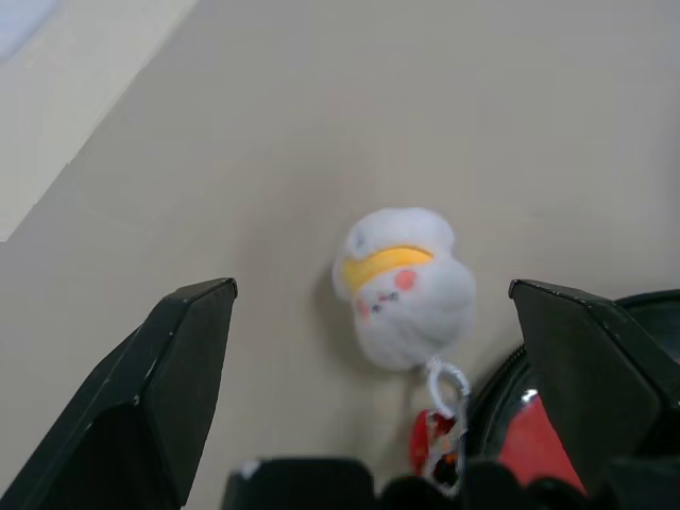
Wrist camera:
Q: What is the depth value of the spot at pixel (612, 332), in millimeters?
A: 69
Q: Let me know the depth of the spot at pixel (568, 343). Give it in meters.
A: 0.079
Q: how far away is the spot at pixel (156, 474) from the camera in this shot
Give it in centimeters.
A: 6.3
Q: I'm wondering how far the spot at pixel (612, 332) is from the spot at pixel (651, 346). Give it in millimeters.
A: 6
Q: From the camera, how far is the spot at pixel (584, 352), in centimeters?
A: 7.4
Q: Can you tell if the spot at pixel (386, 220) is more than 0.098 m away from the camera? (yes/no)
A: yes
